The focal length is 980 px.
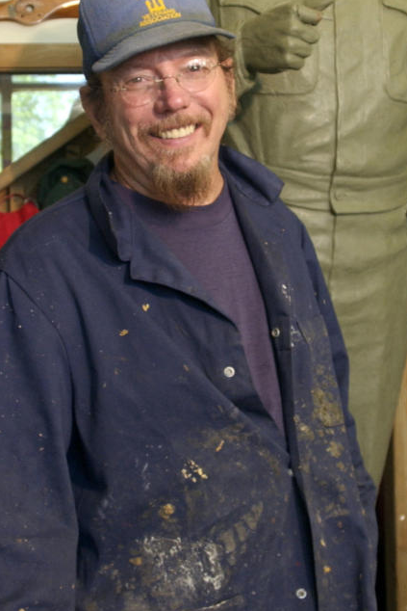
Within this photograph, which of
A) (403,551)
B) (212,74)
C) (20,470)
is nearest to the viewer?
(20,470)

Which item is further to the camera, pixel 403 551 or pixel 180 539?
pixel 403 551

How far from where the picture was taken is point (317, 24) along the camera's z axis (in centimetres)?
194

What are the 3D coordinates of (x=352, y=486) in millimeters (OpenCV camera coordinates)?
(226, 272, 1518)

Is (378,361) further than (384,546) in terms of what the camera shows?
No

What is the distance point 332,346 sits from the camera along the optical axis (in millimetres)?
1696

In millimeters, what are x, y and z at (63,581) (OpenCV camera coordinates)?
(-176, 344, 1256)

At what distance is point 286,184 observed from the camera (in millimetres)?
2170

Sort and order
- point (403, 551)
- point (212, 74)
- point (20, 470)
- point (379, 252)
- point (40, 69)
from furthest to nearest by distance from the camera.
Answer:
point (40, 69), point (403, 551), point (379, 252), point (212, 74), point (20, 470)

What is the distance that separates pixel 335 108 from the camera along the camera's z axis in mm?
2147

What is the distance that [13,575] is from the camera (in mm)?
1214

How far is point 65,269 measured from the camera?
1350mm

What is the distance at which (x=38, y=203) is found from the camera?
3.31 m

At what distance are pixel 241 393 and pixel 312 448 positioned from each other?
157 mm

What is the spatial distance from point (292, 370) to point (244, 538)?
0.25m

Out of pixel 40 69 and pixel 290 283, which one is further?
pixel 40 69

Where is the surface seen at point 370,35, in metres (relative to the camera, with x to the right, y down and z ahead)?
(0.37, -0.60, 2.16)

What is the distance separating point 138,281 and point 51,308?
0.13m

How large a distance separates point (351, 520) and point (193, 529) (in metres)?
0.28

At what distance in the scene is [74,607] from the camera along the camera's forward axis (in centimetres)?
131

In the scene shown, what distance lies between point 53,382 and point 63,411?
0.04 metres

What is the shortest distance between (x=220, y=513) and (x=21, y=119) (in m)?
2.88

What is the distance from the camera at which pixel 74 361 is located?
133cm
